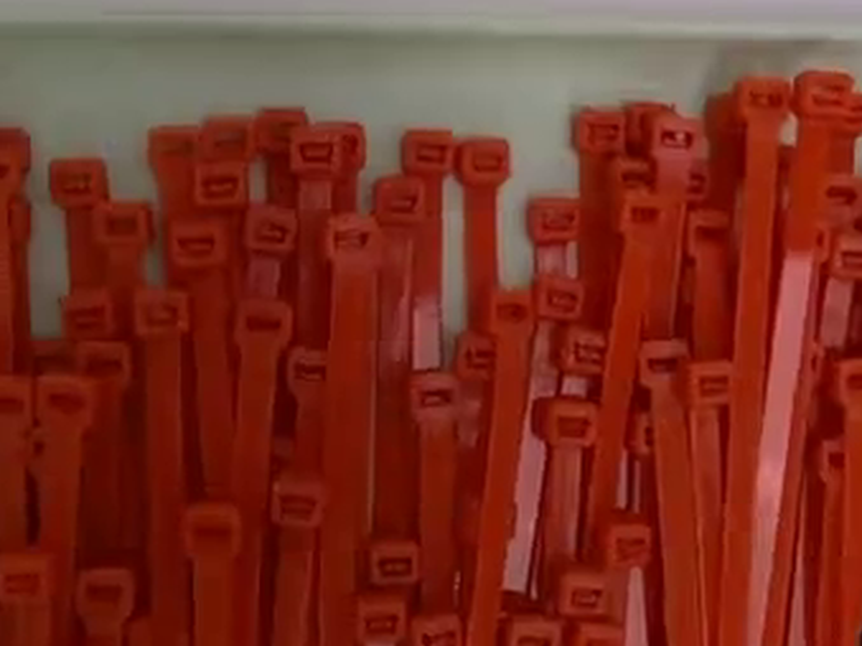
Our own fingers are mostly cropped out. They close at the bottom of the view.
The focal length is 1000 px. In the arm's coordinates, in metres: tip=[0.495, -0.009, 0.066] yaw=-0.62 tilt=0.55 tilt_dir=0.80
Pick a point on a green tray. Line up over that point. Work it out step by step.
Green tray: pixel (413, 59)
Going straight down, the gripper lands at: (369, 504)
Gap right in the image ≈ 0.007 m
Gap up in the image ≈ 0.080 m
Image right, in the arm's axes = (cos(yaw), sin(yaw)) = (cos(-0.62), sin(-0.62)) = (0.814, -0.581)
Image up, in the arm's axes = (-sin(yaw), cos(yaw)) = (0.581, 0.814)
Move = gap right × image right + gap up × image up = 0.007 × (0.814, -0.581) + 0.080 × (0.581, 0.814) = (0.052, 0.061) m
New position = tip + move = (0.495, -0.009) + (0.052, 0.061) = (0.547, 0.052) m
Length of the move = √(0.052² + 0.061²) = 0.080 m
Lined up to begin with (within 0.02 m)? 0.080 ≥ 0.02, so no
